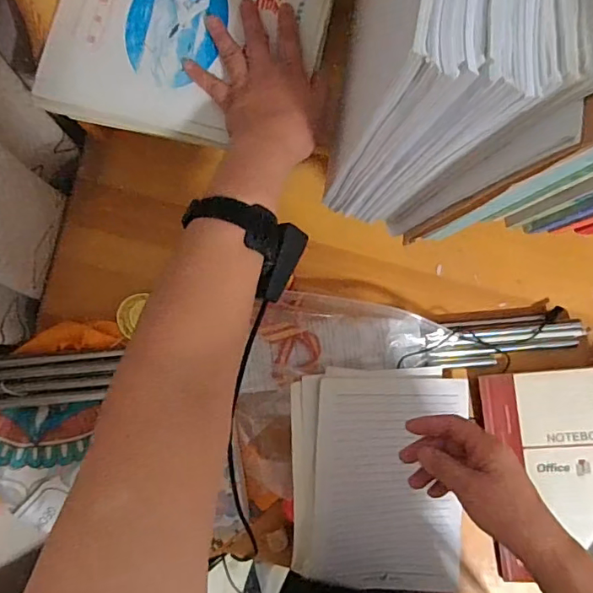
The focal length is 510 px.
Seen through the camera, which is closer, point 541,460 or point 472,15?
point 472,15

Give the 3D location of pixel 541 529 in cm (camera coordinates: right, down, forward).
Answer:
(19.0, 18.0, 39.2)

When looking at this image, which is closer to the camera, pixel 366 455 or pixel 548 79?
pixel 548 79

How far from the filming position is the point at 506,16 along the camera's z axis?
246 mm

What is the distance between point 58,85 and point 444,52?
0.40 metres

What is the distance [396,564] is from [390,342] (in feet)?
0.88

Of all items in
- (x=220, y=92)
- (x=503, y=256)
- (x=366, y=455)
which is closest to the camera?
(x=220, y=92)

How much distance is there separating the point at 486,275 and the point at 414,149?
1.213 feet

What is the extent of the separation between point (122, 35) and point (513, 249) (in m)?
0.51

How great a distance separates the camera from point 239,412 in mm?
613

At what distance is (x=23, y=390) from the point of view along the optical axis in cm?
61.4

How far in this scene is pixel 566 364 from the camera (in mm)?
647

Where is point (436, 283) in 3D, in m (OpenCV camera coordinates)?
(0.181, -0.017, 0.657)

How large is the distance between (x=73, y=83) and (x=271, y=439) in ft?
1.44

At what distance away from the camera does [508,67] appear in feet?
0.80

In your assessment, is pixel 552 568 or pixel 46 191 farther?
pixel 46 191

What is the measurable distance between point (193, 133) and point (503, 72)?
0.33 metres

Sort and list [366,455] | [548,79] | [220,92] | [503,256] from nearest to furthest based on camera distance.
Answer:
1. [548,79]
2. [220,92]
3. [366,455]
4. [503,256]

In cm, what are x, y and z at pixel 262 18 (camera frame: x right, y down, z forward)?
(-3.3, -26.9, 49.3)

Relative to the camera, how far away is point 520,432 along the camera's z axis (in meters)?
0.62

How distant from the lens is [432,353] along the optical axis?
0.62m

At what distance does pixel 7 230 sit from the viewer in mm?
519

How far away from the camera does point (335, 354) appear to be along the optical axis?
2.013 ft
